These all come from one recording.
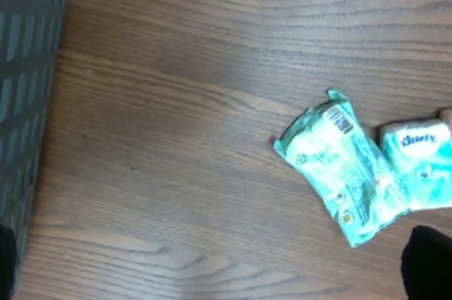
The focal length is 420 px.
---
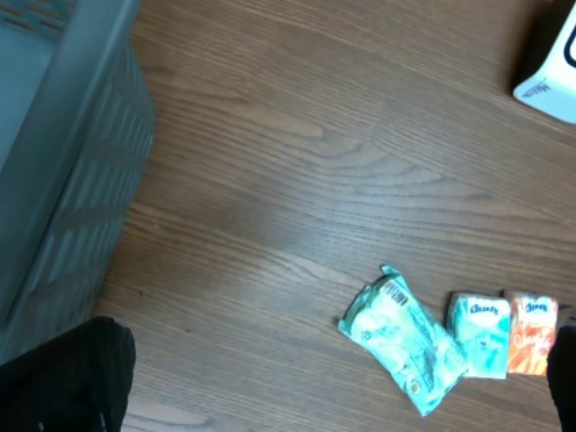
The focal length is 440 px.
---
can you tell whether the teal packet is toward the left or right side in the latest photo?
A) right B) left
A
